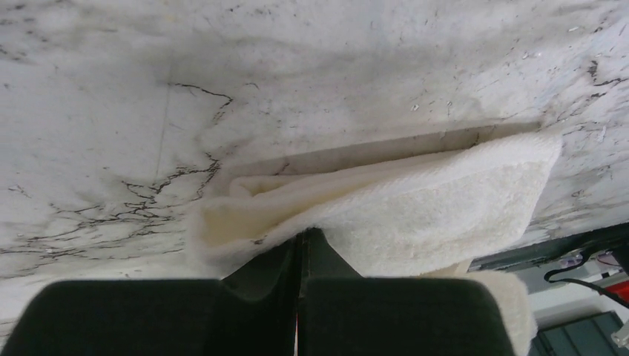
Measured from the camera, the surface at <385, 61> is 8.5cm away.
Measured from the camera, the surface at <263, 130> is 9.6cm away.
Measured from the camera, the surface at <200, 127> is 8.9cm away.
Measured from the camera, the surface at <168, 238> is 13.8cm away.
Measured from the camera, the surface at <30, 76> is 6.6cm away.
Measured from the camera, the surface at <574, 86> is 11.5cm away.
